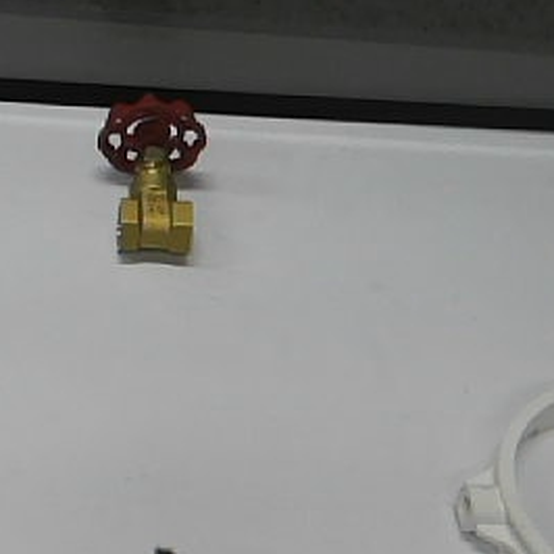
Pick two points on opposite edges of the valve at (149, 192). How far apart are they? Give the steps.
Actual span ~ 7.4 cm
Endpoints: (147, 247), (153, 95)
Apparent span = sqrt((153 - 147)**2 + (247 - 95)**2) = 152 px
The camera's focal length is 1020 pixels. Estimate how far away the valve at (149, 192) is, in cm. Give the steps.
Distance from the camera = focal length * actual span / apparent span = 1020 * 7.4 / 152 = 49.7 cm
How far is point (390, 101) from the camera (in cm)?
57.1
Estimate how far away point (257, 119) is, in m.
0.564
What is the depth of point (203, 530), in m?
0.383
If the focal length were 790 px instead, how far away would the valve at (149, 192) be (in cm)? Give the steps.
Distance from the camera = focal length * actual span / apparent span = 790 * 7.4 / 152 = 38.5 cm
